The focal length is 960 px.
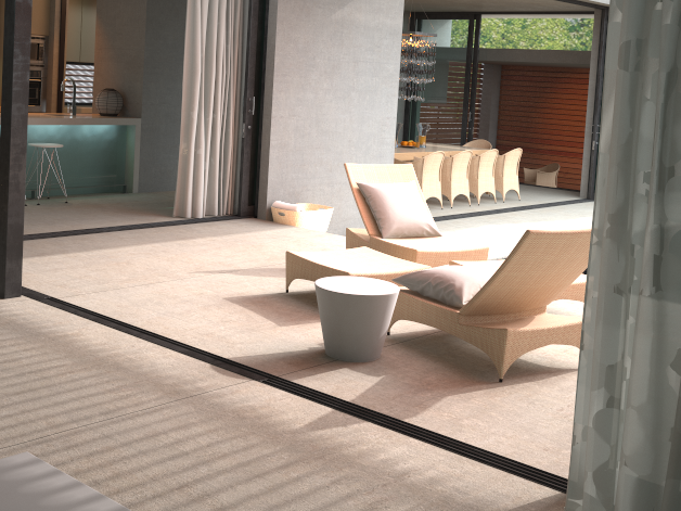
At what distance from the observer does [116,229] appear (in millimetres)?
8841

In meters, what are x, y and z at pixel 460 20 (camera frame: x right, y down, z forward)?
(2.38, -4.64, 18.72)

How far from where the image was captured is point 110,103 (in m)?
11.2

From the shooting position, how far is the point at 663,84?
10.1 feet

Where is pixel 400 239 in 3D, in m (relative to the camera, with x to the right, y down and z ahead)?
(0.48, -0.14, 7.82)

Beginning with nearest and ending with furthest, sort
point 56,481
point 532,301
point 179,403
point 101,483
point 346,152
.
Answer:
point 56,481 < point 101,483 < point 179,403 < point 532,301 < point 346,152

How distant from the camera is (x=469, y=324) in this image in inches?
212

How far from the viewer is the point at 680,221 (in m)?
3.20

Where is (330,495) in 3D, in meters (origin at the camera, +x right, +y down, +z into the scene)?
(-0.04, 0.87, 3.64)

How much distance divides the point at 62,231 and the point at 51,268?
148 centimetres

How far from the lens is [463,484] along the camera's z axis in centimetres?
383

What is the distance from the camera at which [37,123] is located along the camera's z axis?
33.4 ft

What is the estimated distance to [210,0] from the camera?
953 centimetres

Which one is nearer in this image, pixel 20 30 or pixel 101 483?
pixel 101 483

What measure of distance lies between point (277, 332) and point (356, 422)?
5.02 feet

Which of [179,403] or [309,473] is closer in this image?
[309,473]

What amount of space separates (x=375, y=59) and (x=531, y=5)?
21.3 feet

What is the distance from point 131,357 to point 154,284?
1.80 meters

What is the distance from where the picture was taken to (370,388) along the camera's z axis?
194 inches

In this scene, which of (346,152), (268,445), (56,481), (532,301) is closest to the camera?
(56,481)

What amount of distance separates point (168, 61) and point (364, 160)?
2.69m

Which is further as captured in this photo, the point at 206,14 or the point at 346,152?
the point at 346,152

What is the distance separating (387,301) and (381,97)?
6.35 m
